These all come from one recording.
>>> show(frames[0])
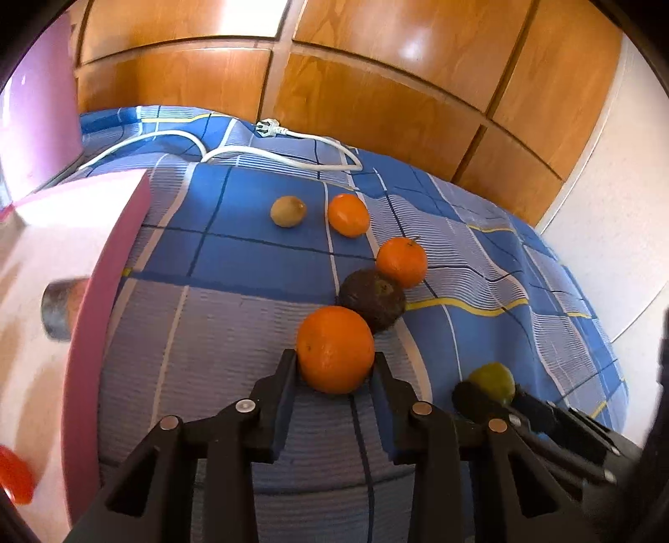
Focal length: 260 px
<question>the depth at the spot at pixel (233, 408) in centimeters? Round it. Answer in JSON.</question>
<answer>{"result_cm": 7}</answer>
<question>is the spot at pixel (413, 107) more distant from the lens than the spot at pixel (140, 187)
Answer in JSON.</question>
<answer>{"result": true}</answer>
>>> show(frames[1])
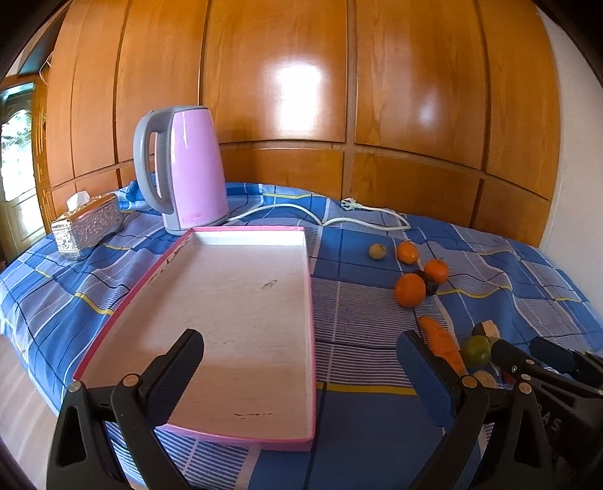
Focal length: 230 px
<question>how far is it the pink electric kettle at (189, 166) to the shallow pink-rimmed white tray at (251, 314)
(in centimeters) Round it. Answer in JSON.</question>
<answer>{"result_cm": 29}</answer>
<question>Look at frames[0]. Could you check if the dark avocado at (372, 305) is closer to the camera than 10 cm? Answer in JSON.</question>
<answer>{"result": false}</answer>
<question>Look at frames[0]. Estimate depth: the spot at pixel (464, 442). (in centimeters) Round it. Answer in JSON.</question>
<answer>{"result_cm": 6}</answer>
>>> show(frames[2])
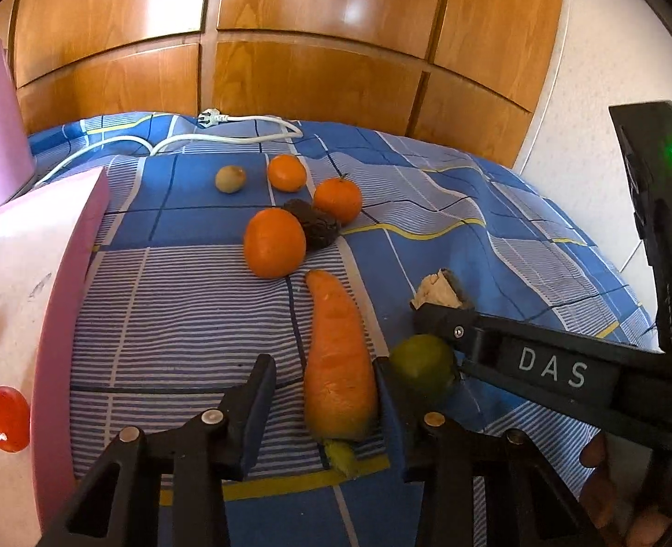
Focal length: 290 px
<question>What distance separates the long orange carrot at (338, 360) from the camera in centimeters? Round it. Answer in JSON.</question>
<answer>{"result_cm": 11}</answer>
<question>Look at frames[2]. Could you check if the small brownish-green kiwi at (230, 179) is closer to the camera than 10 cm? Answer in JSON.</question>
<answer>{"result": false}</answer>
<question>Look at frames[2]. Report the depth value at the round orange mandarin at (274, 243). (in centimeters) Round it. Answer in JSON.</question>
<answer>{"result_cm": 15}</answer>
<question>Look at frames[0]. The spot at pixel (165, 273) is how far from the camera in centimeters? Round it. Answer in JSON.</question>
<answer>{"result_cm": 13}</answer>
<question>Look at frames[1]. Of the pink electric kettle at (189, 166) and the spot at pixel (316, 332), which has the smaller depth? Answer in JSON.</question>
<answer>{"result": "spot at pixel (316, 332)"}</answer>
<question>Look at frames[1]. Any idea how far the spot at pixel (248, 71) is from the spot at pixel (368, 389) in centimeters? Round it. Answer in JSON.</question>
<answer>{"result_cm": 65}</answer>
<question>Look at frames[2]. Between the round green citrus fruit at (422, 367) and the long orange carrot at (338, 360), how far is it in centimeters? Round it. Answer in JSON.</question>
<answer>{"result_cm": 3}</answer>
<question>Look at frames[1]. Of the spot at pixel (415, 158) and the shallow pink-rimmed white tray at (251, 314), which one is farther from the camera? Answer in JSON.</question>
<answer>{"result": "spot at pixel (415, 158)"}</answer>
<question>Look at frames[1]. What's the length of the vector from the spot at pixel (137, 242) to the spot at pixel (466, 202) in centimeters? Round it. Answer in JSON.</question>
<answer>{"result_cm": 80}</answer>
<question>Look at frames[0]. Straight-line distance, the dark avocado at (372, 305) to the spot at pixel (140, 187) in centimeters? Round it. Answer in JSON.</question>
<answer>{"result_cm": 17}</answer>
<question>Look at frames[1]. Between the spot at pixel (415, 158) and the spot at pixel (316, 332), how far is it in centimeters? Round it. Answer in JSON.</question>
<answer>{"result_cm": 50}</answer>
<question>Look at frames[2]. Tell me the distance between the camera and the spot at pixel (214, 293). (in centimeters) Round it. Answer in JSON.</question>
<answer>{"result_cm": 15}</answer>
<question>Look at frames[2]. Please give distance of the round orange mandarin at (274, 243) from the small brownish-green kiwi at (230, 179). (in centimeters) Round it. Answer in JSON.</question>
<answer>{"result_cm": 11}</answer>
